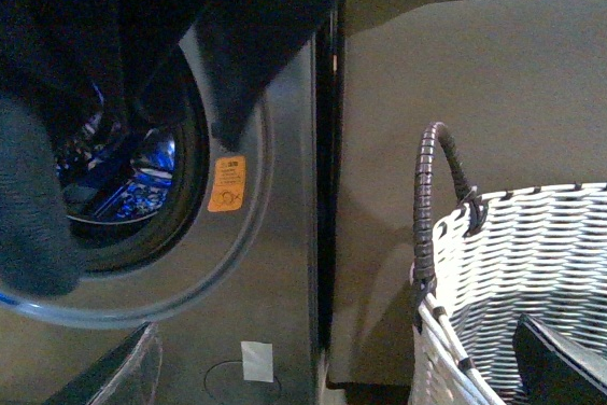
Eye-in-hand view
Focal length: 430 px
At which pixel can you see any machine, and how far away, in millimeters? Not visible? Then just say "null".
column 281, row 239, 480 mm

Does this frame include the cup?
no

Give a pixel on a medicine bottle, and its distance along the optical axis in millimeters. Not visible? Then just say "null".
null

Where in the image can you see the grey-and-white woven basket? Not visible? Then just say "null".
column 549, row 281

